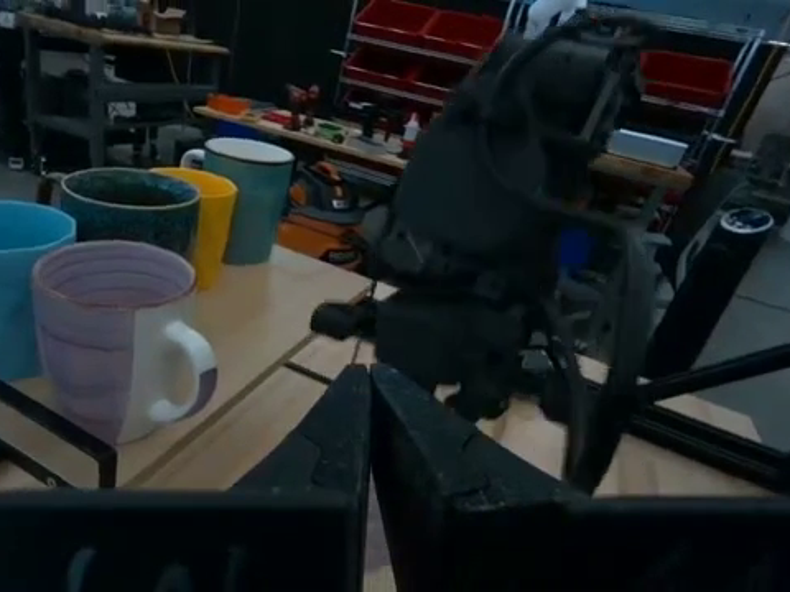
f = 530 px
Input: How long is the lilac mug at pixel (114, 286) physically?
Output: Roughly 119mm.
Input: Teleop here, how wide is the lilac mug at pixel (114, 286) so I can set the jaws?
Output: I'd say 80mm.
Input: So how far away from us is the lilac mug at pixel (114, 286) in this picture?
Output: That's 333mm.
